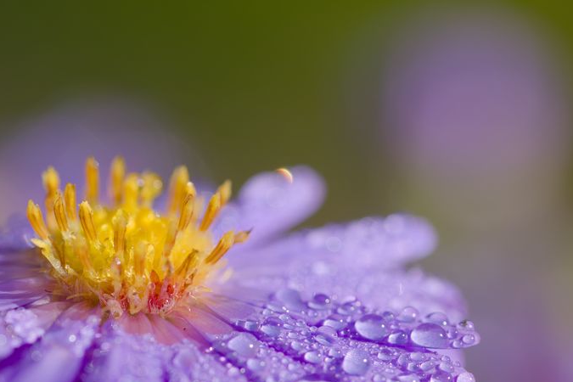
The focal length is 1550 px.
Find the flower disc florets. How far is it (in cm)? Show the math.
Position in the image: (129, 238)
Edges: (36, 232), (242, 240)
Size in the image = sqrt((242 - 36)^2 + (240 - 232)^2) = 206 px
Real size: about 1.0 cm
Distance from the camera = focal length * real size / size in the image = 1550 * 1.0 / 206 = 7.5 cm
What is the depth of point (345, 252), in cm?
8.1
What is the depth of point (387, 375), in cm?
6.5
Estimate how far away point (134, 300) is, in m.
0.075
